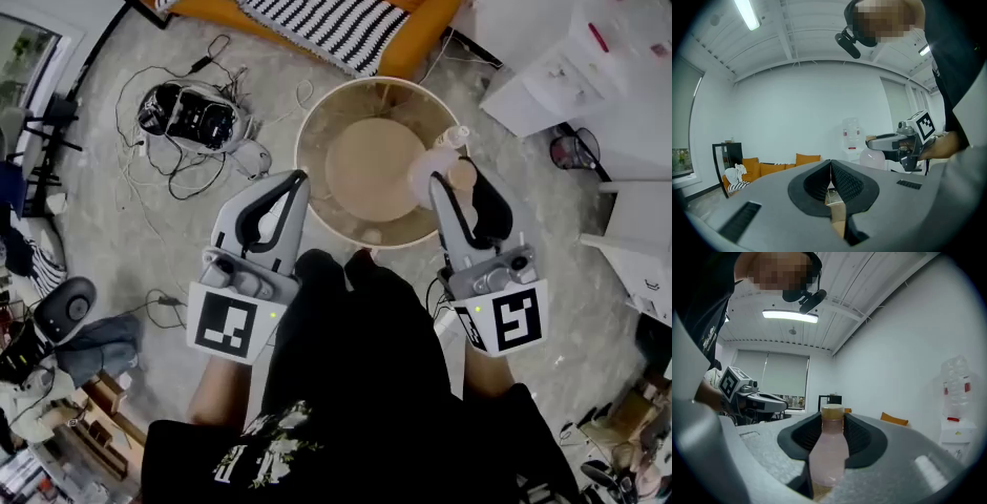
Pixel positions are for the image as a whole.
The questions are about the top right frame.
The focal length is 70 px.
Looking at this photo, what's the depth of the white walls @ (795, 114)? In cm, please. Answer in JSON. Answer: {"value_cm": 138}
Tell me which of the point at (795, 81) and the point at (873, 67) is more distant from the lens. Answer in JSON. Answer: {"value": "point at (873, 67)"}
How far is the point at (864, 69) away from the white walls @ (795, 114)? In cm, please. Answer in JSON. Answer: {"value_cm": 216}
Need the closer of the point at (801, 63) and the point at (851, 127) to the camera. Answer in JSON. Answer: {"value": "point at (851, 127)"}
